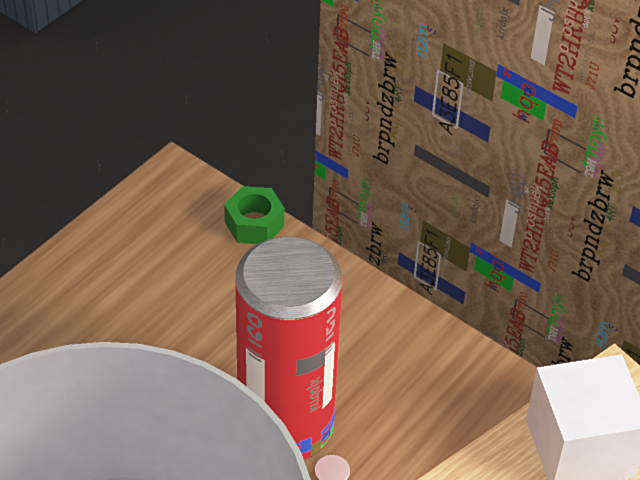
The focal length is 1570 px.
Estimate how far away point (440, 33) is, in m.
1.05
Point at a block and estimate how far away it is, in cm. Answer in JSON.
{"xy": [586, 420], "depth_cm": 82.4}
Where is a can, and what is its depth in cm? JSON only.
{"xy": [291, 334], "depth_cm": 77.0}
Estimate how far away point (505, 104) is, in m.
1.05
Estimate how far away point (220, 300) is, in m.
0.93
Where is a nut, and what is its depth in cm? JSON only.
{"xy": [252, 204], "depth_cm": 97.6}
